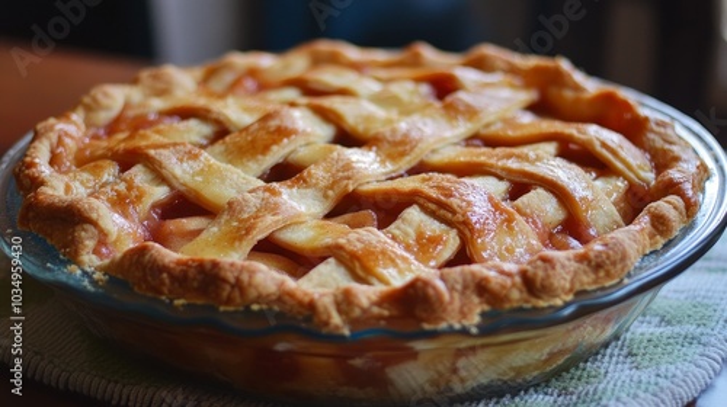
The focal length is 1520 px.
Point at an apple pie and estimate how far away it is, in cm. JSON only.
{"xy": [358, 180], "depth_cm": 51.5}
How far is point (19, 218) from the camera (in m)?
0.51
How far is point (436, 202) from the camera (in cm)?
49.6
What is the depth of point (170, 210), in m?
0.52
